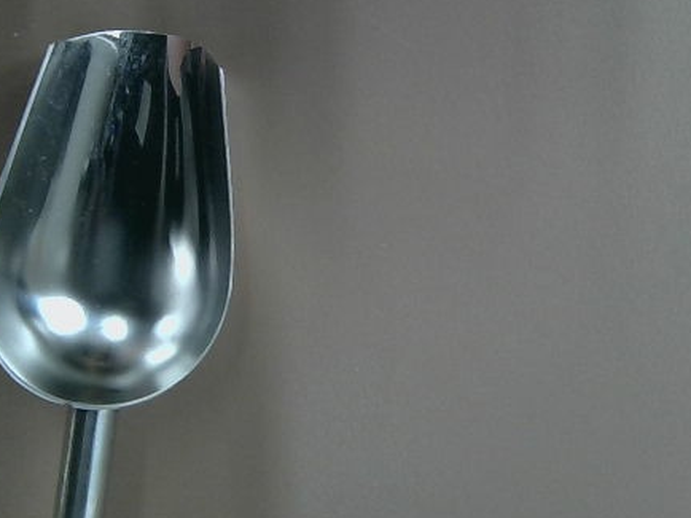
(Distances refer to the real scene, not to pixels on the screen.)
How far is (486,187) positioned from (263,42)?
0.114m

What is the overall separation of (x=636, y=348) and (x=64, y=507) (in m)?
0.247

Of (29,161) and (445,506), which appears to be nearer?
(29,161)

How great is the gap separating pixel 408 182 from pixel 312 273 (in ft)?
0.189

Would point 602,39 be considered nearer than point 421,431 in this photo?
Yes

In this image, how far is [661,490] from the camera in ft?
1.116

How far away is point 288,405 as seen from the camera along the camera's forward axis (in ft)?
1.096

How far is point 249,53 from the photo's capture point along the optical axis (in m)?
0.308

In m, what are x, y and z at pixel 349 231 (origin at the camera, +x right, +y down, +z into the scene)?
(0.002, -0.012, 0.321)

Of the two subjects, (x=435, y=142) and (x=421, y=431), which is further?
(x=421, y=431)

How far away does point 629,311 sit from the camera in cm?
32.6

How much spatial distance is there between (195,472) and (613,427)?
18.9 centimetres

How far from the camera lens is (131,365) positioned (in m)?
0.286

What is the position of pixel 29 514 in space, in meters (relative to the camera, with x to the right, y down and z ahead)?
(-0.145, 0.117, 0.343)

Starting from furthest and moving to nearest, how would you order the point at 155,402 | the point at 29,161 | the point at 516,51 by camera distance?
1. the point at 155,402
2. the point at 516,51
3. the point at 29,161

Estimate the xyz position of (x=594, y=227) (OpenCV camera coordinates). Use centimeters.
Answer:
(10.8, -1.4, 32.0)

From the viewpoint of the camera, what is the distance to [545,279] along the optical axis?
1.062 feet

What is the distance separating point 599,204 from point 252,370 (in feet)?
0.552

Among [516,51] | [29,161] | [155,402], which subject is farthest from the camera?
[155,402]

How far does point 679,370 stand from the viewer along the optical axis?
13.01 inches

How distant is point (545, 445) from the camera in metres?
0.337

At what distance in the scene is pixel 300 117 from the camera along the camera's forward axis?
1.025 ft

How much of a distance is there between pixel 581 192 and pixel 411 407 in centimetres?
12.0
